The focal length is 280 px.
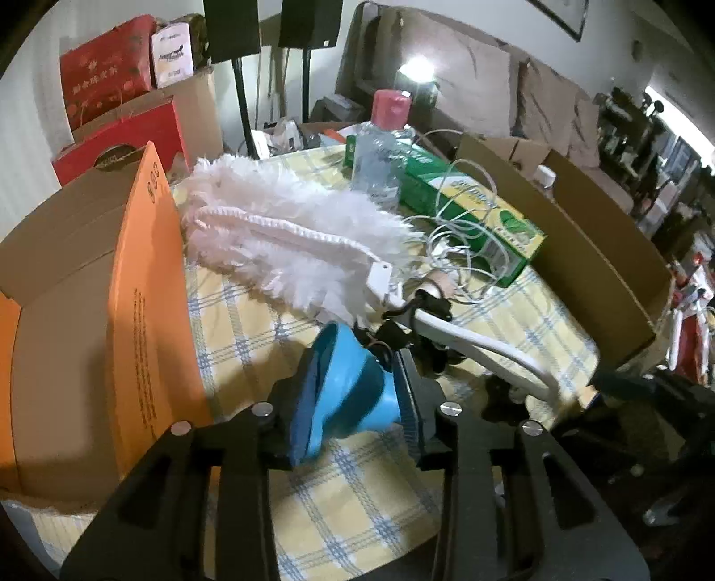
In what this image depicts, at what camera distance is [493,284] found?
8.75 inches

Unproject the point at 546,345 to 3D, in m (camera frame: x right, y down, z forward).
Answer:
(0.163, 0.049, 0.190)

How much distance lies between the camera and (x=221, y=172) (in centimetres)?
17.8

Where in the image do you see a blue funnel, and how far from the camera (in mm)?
[344, 380], 114 mm

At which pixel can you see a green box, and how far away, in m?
(474, 206), 0.220 m

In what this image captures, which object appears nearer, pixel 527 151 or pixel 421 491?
pixel 421 491

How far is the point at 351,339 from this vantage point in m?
0.13

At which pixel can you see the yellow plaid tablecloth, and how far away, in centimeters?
[358, 505], 11.8 centimeters

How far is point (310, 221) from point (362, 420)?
127mm

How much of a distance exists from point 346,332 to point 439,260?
0.14 meters

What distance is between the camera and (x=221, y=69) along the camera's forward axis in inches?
24.84

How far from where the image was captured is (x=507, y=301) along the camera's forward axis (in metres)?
0.21

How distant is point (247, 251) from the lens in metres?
0.19

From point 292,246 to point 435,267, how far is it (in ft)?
0.35

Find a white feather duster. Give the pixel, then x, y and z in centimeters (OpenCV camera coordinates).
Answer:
[286,224], at (-4.6, -4.3, 18.0)

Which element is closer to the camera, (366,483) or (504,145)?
(366,483)

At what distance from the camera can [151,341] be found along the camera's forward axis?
0.10m

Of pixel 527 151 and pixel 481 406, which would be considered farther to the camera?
pixel 527 151

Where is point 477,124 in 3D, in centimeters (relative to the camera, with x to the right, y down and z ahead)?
(43.9, -58.7, 79.5)

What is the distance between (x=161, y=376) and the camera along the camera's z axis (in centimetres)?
9.5

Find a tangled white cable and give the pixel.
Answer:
(465, 237)

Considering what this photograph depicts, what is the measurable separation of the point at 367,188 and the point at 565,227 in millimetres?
202
